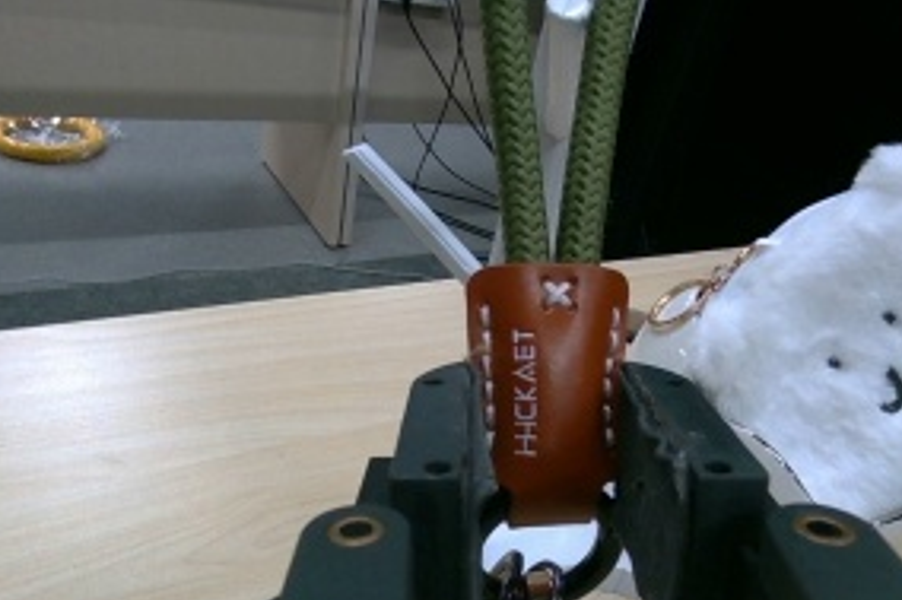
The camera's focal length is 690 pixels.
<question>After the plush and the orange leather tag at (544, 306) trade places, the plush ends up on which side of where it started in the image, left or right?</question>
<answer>Left.</answer>
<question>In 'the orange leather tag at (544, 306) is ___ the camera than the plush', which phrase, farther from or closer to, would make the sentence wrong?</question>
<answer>Farther from.</answer>
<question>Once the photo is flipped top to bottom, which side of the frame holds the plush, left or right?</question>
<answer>Right.</answer>
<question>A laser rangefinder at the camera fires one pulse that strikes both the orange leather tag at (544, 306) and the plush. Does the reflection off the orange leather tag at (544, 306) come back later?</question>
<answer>No.</answer>
